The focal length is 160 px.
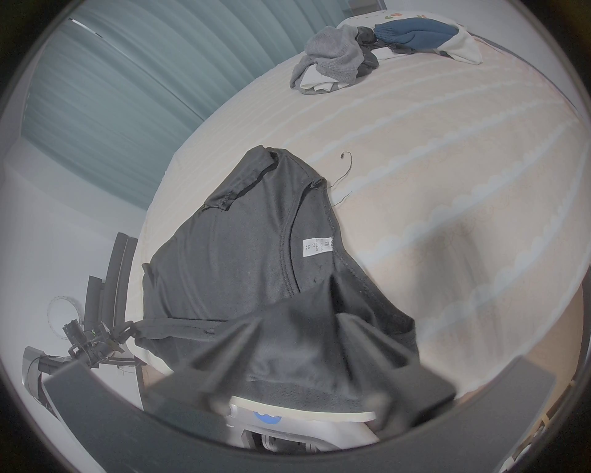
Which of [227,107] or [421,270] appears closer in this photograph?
[421,270]

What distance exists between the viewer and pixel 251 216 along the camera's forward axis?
22.6 cm

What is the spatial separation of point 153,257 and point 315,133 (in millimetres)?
566

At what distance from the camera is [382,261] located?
128 mm

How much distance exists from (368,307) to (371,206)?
9.5cm

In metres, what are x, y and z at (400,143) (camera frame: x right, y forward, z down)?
(0.127, 0.154, -0.112)

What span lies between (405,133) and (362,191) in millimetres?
106

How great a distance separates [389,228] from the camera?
134 mm

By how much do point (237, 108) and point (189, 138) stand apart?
0.727 metres

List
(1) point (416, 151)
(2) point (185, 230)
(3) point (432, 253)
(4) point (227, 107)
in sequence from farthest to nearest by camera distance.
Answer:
(4) point (227, 107)
(2) point (185, 230)
(1) point (416, 151)
(3) point (432, 253)

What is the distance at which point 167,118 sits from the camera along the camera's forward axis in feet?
3.286

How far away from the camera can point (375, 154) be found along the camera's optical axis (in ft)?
0.545

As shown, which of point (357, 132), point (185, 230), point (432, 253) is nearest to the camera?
point (432, 253)

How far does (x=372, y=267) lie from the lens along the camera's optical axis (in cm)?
13.1

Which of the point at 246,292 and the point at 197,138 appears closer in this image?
the point at 246,292

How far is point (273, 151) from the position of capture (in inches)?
9.66

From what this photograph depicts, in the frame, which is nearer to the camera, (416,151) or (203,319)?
(416,151)

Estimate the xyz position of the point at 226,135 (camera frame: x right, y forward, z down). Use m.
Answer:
(-0.232, 0.457, -0.341)

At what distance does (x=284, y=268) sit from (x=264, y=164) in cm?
16.8

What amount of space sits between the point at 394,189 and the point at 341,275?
10.2cm

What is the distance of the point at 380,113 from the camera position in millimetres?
182

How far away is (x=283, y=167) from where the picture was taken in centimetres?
22.0

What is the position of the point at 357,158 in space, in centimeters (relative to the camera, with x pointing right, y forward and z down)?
(7.7, 17.7, -9.7)
